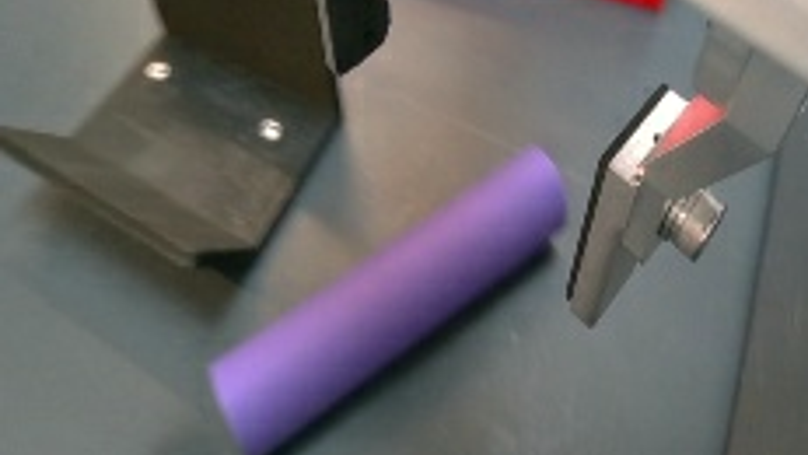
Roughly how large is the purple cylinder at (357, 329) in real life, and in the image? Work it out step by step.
True size ≈ 14.9 cm
Endpoints: (225, 419), (564, 189)
Size in pixels = √((564 - 225)² + (419 - 189)²) = 410 px
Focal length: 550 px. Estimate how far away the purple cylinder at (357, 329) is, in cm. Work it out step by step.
Depth = focal length · true size / size in pixels = 550 · 14.9 / 410 = 20.0 cm
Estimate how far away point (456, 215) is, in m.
0.22
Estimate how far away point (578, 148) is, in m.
0.28
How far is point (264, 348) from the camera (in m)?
0.20
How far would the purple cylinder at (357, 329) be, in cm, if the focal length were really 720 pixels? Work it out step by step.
Depth = focal length · true size / size in pixels = 720 · 14.9 / 410 = 26.2 cm
